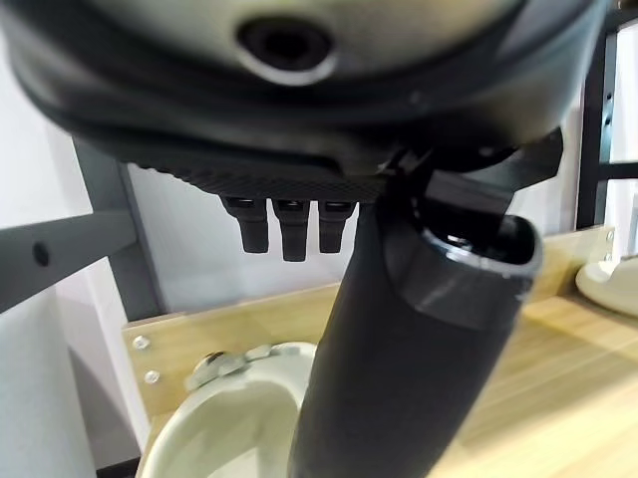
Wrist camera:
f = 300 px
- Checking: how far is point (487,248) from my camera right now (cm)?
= 6.1
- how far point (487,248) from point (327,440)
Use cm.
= 6.3
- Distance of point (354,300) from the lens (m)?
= 0.066
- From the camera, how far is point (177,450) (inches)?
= 7.2
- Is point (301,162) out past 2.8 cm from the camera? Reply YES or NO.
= YES
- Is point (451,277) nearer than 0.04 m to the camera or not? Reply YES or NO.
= NO
